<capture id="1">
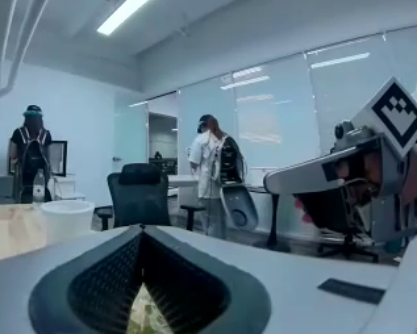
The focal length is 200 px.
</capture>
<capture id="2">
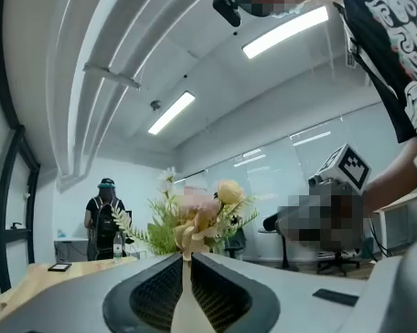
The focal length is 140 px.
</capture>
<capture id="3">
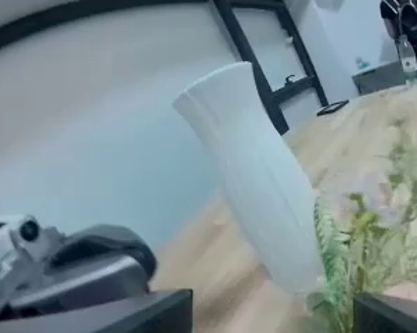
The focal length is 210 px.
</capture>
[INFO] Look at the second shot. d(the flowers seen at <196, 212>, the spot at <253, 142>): 3.3 metres
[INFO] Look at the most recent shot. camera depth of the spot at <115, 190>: 1.0 metres
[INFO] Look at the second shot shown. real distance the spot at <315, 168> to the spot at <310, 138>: 0.6 metres
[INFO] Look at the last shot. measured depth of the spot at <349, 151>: 0.4 metres
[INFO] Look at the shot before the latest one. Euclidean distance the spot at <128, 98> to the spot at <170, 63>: 1.1 metres
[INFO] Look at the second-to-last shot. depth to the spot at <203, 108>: 3.4 metres
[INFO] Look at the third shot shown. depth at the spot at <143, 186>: 1.0 metres
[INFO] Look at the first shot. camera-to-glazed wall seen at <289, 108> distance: 2.8 metres
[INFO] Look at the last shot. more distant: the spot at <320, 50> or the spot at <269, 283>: the spot at <320, 50>
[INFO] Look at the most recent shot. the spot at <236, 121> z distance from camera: 0.2 metres
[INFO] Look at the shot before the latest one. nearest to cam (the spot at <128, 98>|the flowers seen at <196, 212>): the flowers seen at <196, 212>
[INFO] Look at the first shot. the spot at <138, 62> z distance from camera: 4.1 metres
